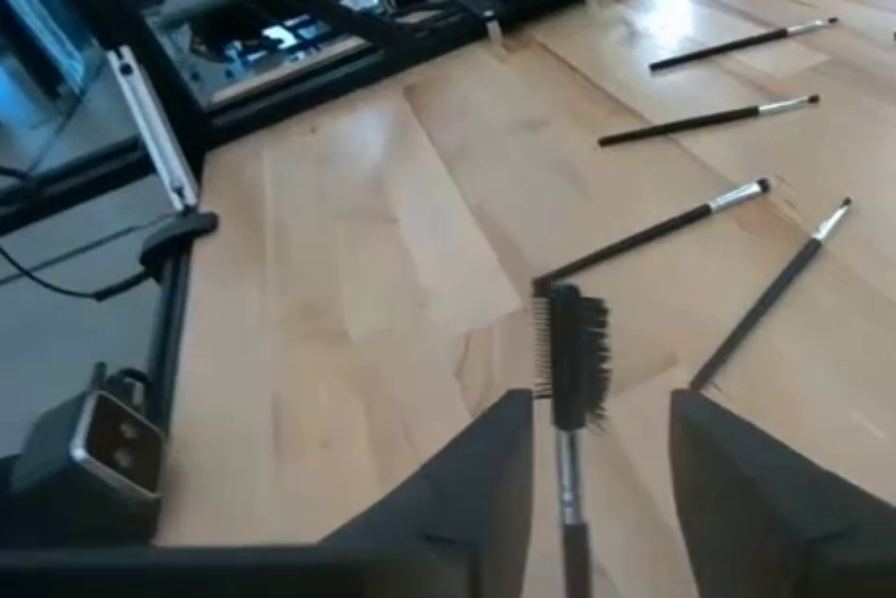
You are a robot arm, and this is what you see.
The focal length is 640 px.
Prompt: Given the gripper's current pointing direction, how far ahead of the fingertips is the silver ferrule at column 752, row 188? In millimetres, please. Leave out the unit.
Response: 257

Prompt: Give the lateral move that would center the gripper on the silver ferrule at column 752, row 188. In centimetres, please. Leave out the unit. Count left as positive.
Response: -10.4

